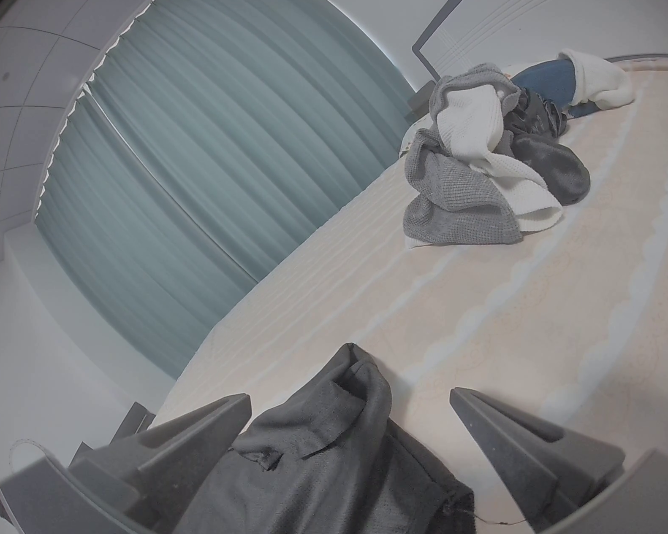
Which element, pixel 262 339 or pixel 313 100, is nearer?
pixel 262 339

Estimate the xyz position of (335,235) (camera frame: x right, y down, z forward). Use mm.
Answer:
(4, -95, 670)

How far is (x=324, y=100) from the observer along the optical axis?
1206mm

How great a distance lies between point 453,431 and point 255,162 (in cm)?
155.1

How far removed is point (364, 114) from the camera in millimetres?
1251

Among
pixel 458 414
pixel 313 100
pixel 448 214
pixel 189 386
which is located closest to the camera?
pixel 458 414

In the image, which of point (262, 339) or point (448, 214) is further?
point (262, 339)

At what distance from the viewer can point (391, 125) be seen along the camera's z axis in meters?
1.280

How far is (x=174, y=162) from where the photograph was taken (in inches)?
49.59

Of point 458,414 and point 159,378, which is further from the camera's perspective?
point 159,378

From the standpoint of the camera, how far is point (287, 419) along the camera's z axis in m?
0.128

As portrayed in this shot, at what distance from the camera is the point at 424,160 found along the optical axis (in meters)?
0.247

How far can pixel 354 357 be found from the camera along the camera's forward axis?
0.162 metres

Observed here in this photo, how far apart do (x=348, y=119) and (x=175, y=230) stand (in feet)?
4.674

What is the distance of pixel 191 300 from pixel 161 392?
1.184 meters

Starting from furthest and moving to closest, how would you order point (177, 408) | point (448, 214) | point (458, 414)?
point (177, 408) → point (448, 214) → point (458, 414)

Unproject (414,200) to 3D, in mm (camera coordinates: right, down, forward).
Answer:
(107, -89, 277)

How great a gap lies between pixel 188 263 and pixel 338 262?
5.097 feet

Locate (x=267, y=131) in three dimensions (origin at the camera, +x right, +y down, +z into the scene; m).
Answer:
(-0.423, -0.858, 1.251)

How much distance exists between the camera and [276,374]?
26.4 centimetres

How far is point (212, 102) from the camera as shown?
1151 mm

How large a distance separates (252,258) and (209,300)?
537mm

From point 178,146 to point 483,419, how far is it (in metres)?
1.849
